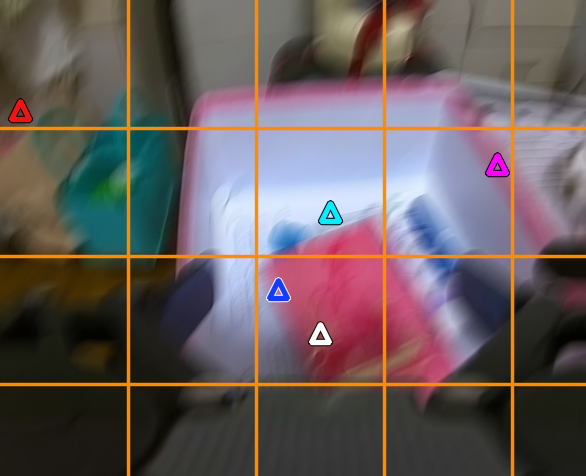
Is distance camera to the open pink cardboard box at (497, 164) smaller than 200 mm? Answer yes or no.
No.
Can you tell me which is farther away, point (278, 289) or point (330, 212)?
point (330, 212)
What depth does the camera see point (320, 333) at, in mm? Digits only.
284
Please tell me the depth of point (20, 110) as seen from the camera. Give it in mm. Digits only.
864
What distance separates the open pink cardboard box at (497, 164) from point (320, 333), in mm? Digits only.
163
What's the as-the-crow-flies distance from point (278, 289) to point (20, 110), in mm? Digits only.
910
